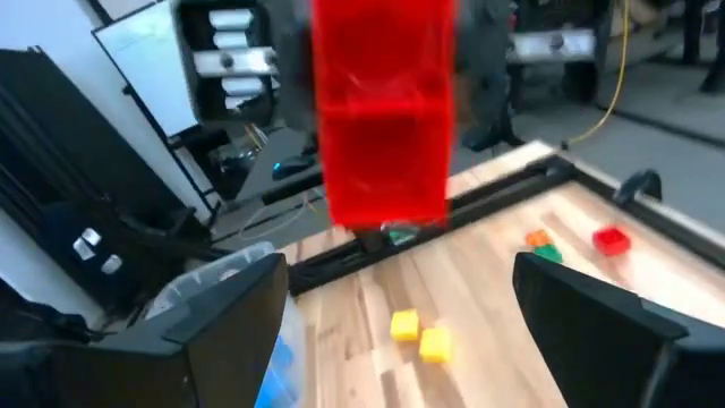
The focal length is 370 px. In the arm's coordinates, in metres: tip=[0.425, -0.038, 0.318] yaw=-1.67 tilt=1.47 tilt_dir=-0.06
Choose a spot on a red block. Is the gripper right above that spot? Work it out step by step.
Red block: pixel (383, 113)
Where the gripper would land: (404, 267)
Error right in the picture ≈ 0.010 m, after correcting for the viewing angle (in raw pixels, the point is left of the landing spot)
Error up in the picture ≈ 0.002 m
Picture right, in the arm's axes = (cos(yaw), sin(yaw)) = (cos(-1.67), sin(-1.67)) = (-0.099, -0.995)
Picture up, in the arm's axes = (-sin(yaw), cos(yaw)) = (0.995, -0.099)
Move = error right × picture right + error up × picture up = 0.010 × (-0.099, -0.995) + 0.002 × (0.995, -0.099) = (0.001, -0.010) m
New position = tip + move = (0.425, -0.038) + (0.001, -0.010) = (0.426, -0.048) m
Length of the move = √(0.001² + (-0.010)²) = 0.010 m
Lined up (within 0.02 m)? 0.010 < 0.02, so yes
